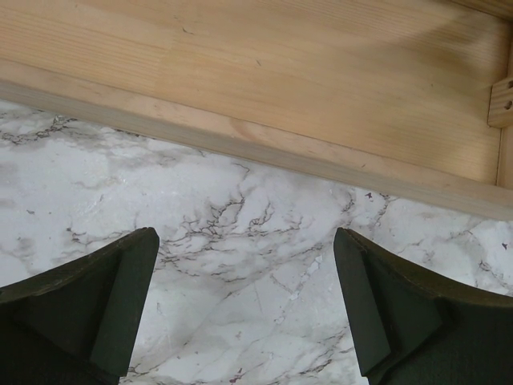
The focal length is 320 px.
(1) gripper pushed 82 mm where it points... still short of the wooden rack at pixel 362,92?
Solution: Yes.
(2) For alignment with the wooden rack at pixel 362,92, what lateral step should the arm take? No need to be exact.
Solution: 108 mm to the right, more or less.
